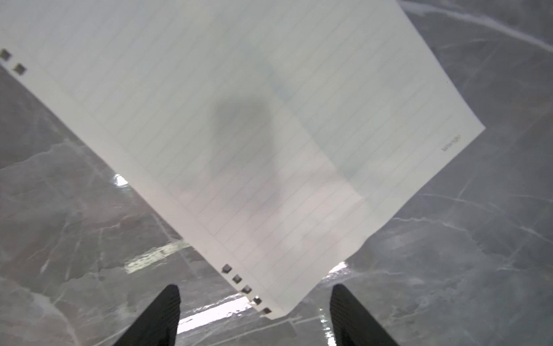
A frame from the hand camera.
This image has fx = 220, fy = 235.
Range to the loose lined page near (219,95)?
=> 5.0 in
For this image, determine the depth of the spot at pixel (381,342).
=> 2.7 in
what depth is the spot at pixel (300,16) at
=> 4.9 in
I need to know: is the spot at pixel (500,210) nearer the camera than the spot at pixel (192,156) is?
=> No
